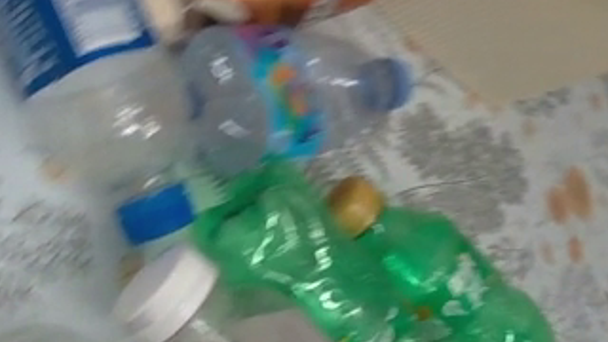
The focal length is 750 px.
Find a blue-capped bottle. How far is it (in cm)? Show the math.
Position in the image: (97, 84)
Endpoints: (33, 128), (176, 71)
Apparent size = √((176 − 33)² + (128 − 71)²) = 154 px
Real size ≈ 6.1 cm
Depth = focal length × real size / apparent size = 750 × 6.1 / 154 = 29.7 cm
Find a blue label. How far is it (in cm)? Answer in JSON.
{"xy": [69, 12], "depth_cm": 27.5}
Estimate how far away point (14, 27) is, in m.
0.285
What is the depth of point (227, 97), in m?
0.330
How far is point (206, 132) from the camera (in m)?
0.329
